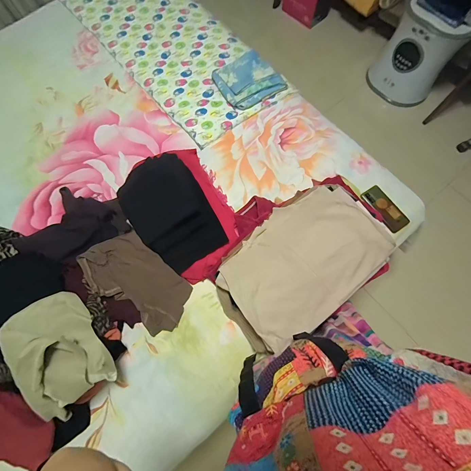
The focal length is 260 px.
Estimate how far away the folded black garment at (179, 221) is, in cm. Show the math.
Edge pixels: (140, 163), (203, 258)
Real size: about 33.2 cm
Apparent size = sqrt((203 - 140)^2 + (258 - 163)^2) = 114 px
Distance = focal length * real size / apparent size = 260 * 33.2 / 114 = 75.7 cm
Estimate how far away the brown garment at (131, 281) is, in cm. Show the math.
Edge pixels: (92, 246), (177, 326)
Real size: about 34.0 cm
Apparent size = sqrt((177 - 92)^2 + (326 - 246)^2) = 117 px
Distance = focal length * real size / apparent size = 260 * 34.0 / 117 = 75.6 cm
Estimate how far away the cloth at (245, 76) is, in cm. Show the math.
Edge pixels: (222, 95), (272, 67)
Real size: about 21.5 cm
Apparent size = sqrt((272 - 222)^2 + (95 - 67)^2) = 57 px
Distance = focal length * real size / apparent size = 260 * 21.5 / 57 = 98.1 cm
